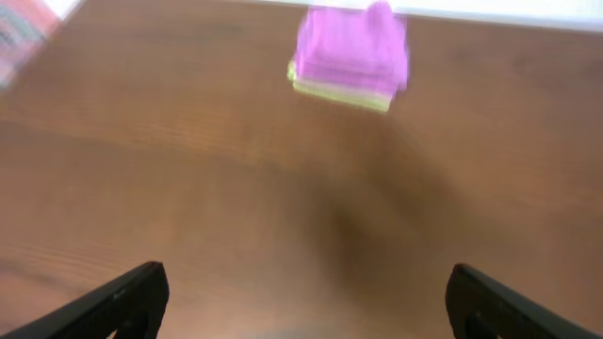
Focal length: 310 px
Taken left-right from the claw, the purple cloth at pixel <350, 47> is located 7.0 cm right.
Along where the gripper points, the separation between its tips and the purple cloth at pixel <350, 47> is 42.3 cm.
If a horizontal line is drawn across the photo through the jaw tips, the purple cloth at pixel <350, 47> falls above it.
